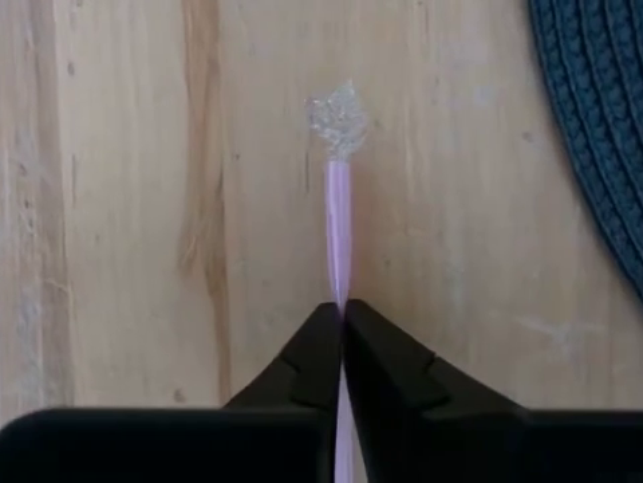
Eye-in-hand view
Query: Camera distance of the pink handle at (340, 297)?
a: 19.3cm b: 9.5cm
Result: b: 9.5cm
Query: Camera distance of the thin pink utensil at (336, 242)?
a: 4.5cm b: 40.3cm c: 19.4cm d: 9.4cm
Result: d: 9.4cm
Query: Camera distance of the spot at pixel (414, 387)?
a: 6.4cm b: 24.8cm c: 3.3cm d: 12.6cm
Result: a: 6.4cm
Query: Camera distance of the spot at pixel (449, 164)?
a: 9.1cm b: 15.0cm c: 24.8cm
Result: a: 9.1cm
Query: Camera distance of the spot at pixel (442, 122)?
a: 9.0cm b: 5.1cm c: 15.8cm d: 2.9cm
Result: a: 9.0cm
Query: Camera distance of the spot at pixel (12, 255)?
a: 4.5cm b: 9.7cm c: 21.0cm
Result: b: 9.7cm
